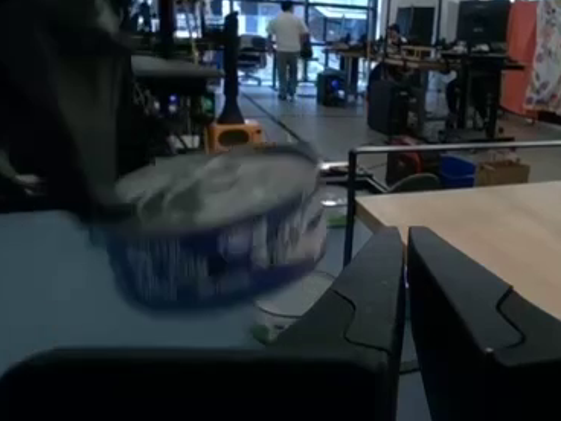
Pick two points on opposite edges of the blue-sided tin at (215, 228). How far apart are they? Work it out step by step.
Real span ≈ 7.9 cm
Opposite edges: (106, 242), (320, 216)
Apparent span = √((320 − 106)² + (242 − 216)²) = 216 px
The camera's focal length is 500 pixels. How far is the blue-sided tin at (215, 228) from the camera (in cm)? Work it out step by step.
Depth = focal length × real span ÷ apparent span = 500 × 7.9 ÷ 216 = 18.3 cm
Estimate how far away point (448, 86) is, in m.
4.564
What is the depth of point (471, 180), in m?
3.128
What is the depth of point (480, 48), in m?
4.414
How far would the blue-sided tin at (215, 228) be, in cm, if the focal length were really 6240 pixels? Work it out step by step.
Depth = focal length × real span ÷ apparent span = 6240 × 7.9 ÷ 216 = 228.2 cm
